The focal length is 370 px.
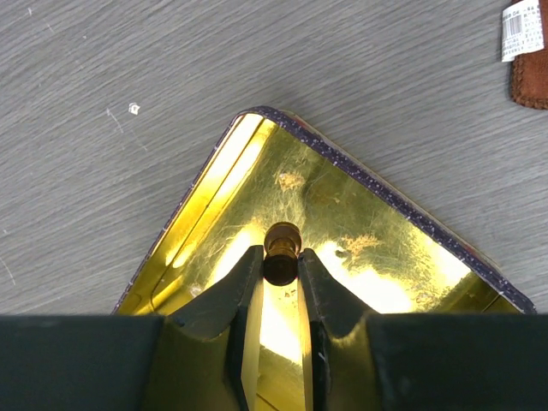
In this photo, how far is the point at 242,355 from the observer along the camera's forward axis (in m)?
0.070

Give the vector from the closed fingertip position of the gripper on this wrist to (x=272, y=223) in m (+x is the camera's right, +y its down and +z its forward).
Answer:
(-0.003, -0.009, 0.083)

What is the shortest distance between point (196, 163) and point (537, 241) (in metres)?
0.205

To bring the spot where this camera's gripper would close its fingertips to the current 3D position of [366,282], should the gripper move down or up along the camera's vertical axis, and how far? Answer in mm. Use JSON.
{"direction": "down", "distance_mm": 27}

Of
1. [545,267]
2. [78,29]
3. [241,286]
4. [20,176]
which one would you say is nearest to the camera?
[241,286]

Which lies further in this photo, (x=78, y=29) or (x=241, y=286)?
(x=78, y=29)

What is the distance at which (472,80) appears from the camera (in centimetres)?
19.1

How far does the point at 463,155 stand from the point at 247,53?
0.136 m

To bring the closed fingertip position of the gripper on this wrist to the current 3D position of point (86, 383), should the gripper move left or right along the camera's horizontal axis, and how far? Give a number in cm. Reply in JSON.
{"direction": "left", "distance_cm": 1.8}

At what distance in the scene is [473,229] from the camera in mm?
205

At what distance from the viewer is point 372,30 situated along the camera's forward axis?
199mm

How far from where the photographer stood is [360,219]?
0.217 m

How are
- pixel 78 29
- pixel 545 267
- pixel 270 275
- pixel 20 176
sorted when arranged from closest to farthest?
pixel 270 275 < pixel 545 267 < pixel 78 29 < pixel 20 176

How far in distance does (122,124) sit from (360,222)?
16.8 centimetres

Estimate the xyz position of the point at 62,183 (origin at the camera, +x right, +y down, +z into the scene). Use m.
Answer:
(-0.152, -0.016, 0.271)

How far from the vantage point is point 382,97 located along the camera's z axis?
0.670 ft

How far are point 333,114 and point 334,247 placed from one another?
0.260ft

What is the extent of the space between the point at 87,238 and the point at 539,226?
29.3 centimetres

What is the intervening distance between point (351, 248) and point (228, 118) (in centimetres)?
10.9

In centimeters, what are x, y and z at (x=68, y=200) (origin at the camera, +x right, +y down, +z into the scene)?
(-14.8, -0.3, 27.2)

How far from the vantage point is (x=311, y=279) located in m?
0.103

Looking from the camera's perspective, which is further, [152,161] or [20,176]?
[20,176]

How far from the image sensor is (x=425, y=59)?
19.5 centimetres

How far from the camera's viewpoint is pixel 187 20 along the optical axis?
22.4 cm

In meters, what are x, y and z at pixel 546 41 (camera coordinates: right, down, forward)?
(0.131, -0.079, 0.172)

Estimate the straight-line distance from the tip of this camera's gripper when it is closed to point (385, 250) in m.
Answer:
0.093

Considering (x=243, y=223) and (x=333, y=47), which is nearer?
(x=333, y=47)
